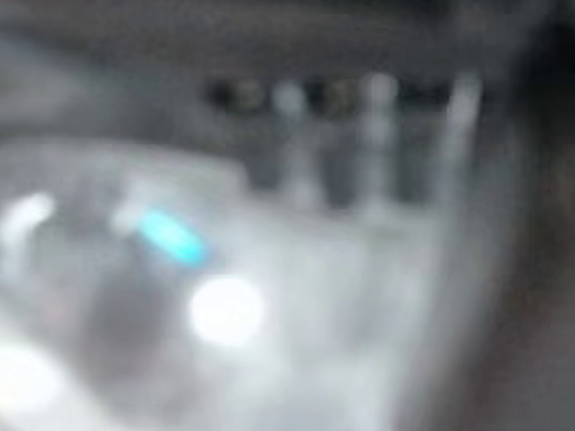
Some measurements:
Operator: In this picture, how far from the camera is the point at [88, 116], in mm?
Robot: roughly 167mm
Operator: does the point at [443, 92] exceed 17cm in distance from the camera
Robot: no
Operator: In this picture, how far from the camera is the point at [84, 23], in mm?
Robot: roughly 75mm
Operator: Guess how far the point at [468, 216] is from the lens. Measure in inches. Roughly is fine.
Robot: roughly 2in
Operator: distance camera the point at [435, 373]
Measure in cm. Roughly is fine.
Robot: roughly 6cm
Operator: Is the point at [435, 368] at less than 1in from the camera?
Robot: no
